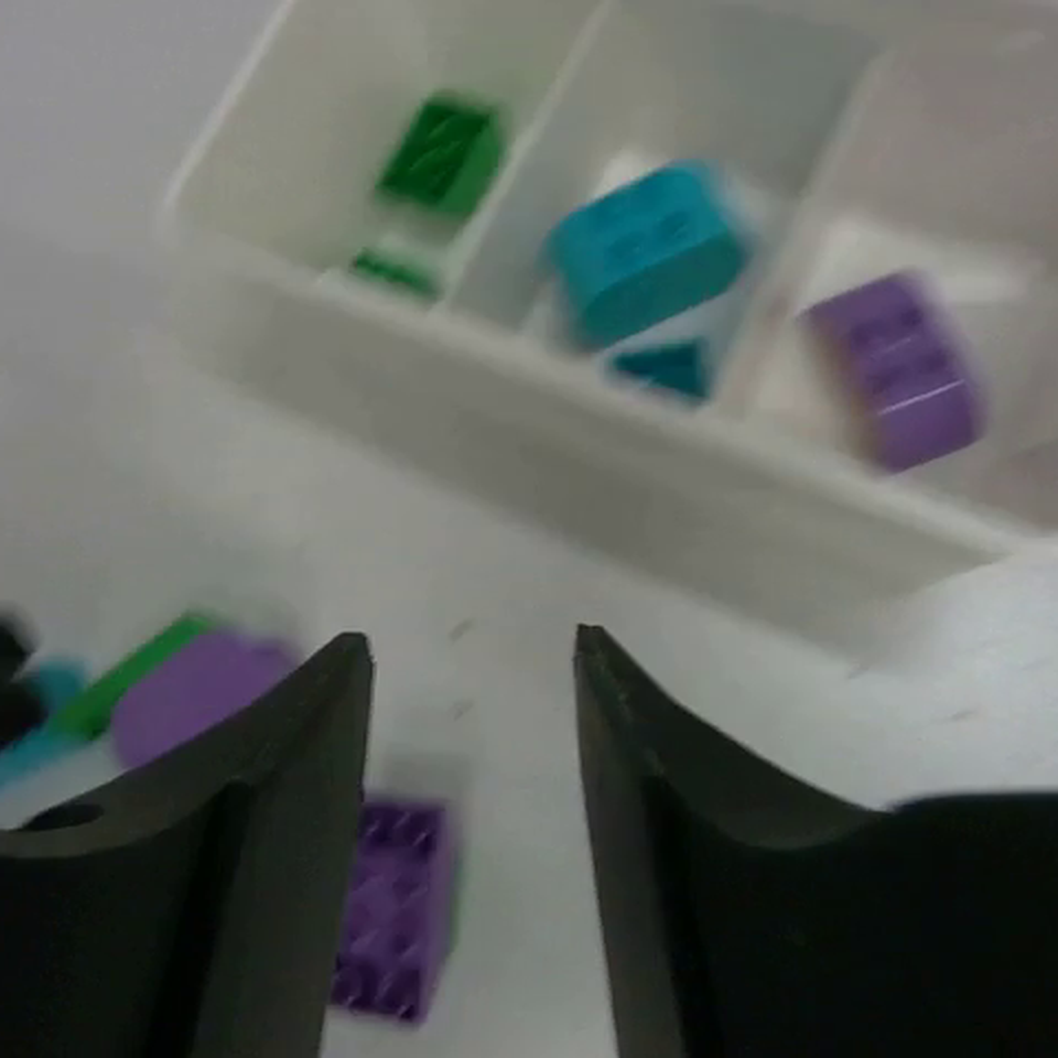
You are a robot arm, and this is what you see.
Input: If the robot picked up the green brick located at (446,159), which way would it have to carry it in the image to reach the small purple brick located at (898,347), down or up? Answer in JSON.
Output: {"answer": "down"}
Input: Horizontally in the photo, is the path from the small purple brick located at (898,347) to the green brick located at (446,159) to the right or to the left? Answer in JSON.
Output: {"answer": "left"}
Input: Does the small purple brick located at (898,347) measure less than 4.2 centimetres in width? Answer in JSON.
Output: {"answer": true}
